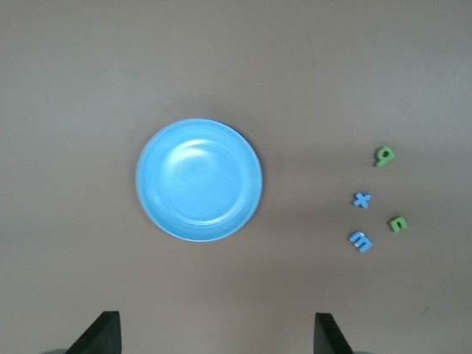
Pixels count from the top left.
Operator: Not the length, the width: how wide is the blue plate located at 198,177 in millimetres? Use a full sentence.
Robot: The blue plate located at 198,177 is roughly 201 mm across.
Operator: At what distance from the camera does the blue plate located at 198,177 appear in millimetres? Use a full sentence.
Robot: From the lens, the blue plate located at 198,177 is about 548 mm away.
